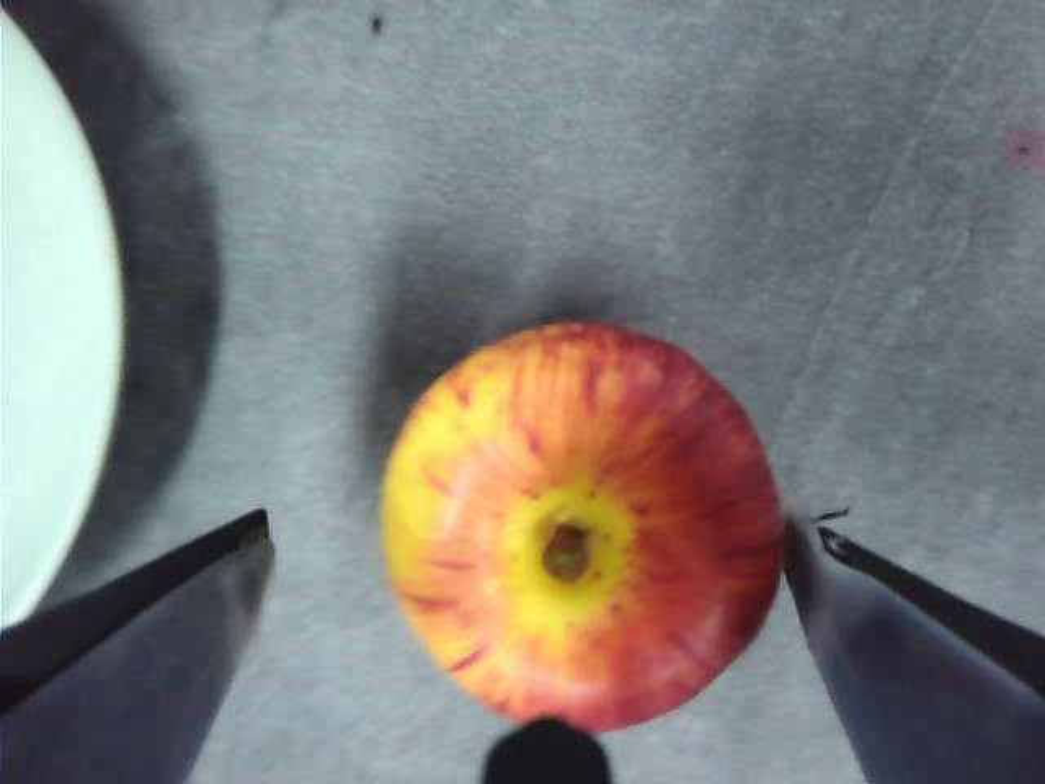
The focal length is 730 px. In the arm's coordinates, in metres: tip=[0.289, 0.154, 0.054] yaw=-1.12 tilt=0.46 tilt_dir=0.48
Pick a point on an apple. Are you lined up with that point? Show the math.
Apple: at (578, 523)
Going straight down, the gripper lands at: (535, 531)
Gap right in the image ≈ 0.007 m
Gap up in the image ≈ 0.003 m
Image right, in the arm's axes = (cos(yaw), sin(yaw)) = (cos(-1.12), sin(-1.12)) = (0.436, -0.900)
Image up, in the arm's axes = (-sin(yaw), cos(yaw)) = (0.900, 0.436)
Move = gap right × image right + gap up × image up = 0.007 × (0.436, -0.900) + 0.003 × (0.900, 0.436) = (0.006, -0.005) m
Target = tip + move = (0.289, 0.154) + (0.006, -0.005) = (0.295, 0.149) m
Length of the move = √(0.006² + (-0.005)²) = 0.008 m
Lined up (within 0.02 m)? 0.008 < 0.02, so yes
